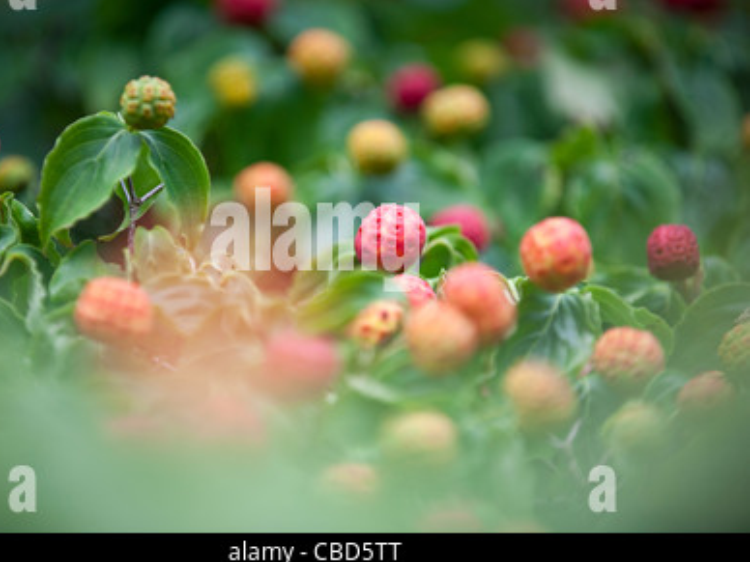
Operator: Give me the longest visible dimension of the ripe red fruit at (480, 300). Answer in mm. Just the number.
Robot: 22
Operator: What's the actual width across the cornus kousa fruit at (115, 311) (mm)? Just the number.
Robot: 20
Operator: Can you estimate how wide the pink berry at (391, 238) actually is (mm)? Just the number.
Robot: 20
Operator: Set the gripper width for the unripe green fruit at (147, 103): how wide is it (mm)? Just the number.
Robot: 16
